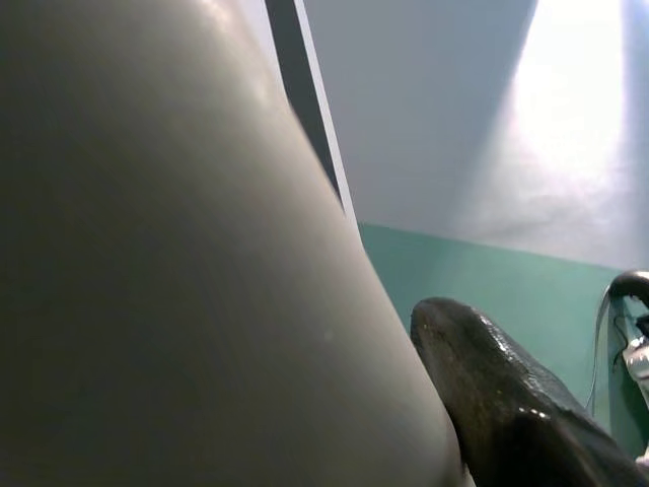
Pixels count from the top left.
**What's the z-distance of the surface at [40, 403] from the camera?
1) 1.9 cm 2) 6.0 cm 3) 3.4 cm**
2)

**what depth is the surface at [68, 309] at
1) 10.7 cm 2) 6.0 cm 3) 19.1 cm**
2)

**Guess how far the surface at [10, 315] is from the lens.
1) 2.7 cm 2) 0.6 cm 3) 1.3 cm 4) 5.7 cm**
4)

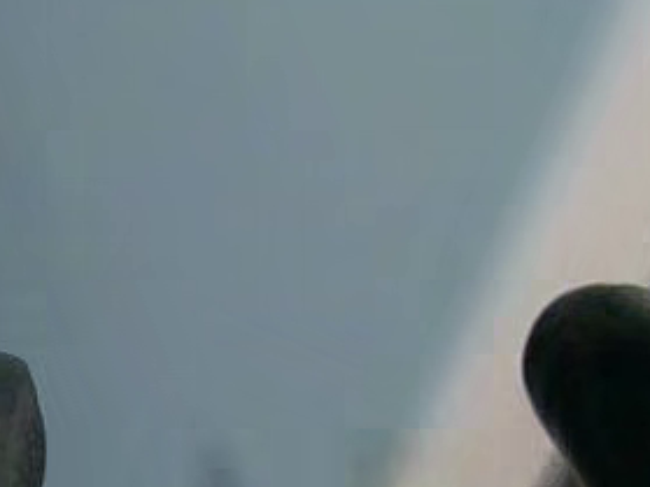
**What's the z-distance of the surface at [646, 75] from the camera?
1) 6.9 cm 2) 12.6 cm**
2)

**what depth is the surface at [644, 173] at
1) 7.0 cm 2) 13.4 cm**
2)

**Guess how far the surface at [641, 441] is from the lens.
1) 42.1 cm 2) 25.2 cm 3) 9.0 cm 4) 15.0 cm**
3)

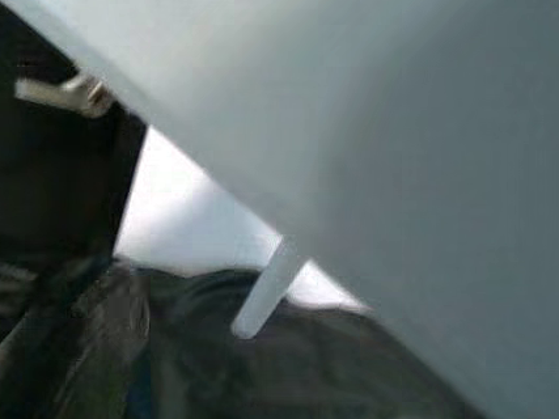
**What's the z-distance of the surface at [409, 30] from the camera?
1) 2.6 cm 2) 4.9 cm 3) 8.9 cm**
3)

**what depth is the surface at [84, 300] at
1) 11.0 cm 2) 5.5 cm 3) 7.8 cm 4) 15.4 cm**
3)

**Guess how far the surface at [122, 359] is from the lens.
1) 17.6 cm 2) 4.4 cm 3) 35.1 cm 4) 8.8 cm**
4)

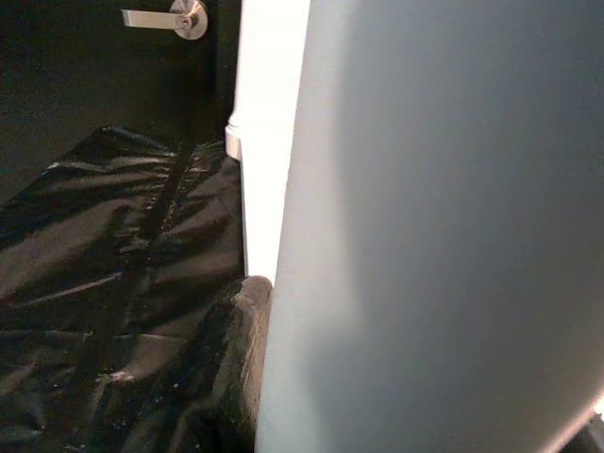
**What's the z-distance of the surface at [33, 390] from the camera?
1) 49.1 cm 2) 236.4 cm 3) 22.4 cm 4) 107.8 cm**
3)

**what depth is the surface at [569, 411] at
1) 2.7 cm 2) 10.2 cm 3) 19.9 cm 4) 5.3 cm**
4)

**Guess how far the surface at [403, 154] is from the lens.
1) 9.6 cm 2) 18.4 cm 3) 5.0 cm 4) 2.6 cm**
3)

